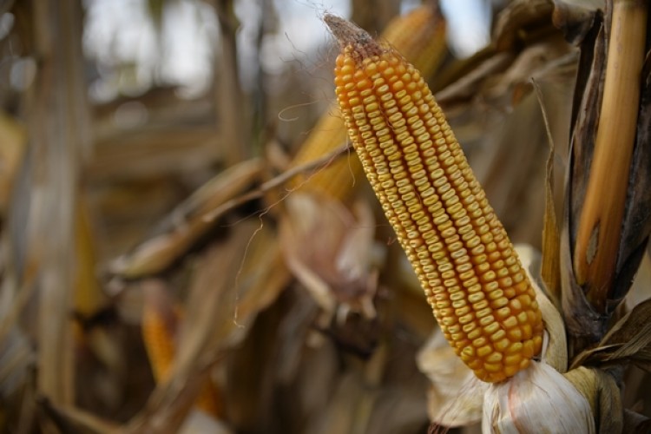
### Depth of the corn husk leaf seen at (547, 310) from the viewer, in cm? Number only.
50.8

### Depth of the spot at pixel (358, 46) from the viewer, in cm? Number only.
46.0

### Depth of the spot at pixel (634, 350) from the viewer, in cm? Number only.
49.5

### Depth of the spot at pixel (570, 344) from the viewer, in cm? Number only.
51.0

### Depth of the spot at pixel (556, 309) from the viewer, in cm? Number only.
51.2

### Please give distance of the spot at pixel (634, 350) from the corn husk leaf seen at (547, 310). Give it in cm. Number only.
4.4

